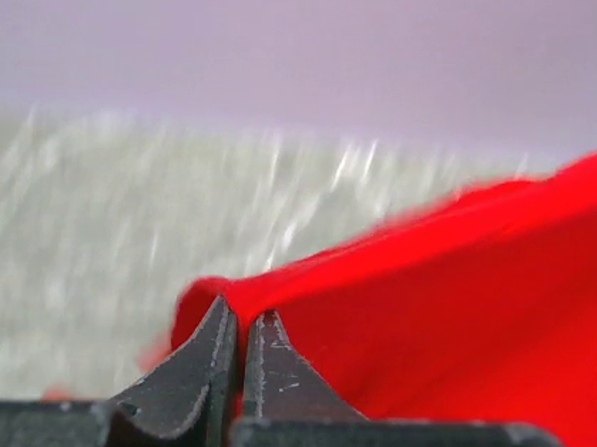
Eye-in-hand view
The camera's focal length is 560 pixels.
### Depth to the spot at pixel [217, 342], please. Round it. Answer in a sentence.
It's roughly 4 inches from the lens.

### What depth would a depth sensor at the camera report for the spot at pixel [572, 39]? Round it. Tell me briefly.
Maybe 20 inches.

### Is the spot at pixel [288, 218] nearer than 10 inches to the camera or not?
no

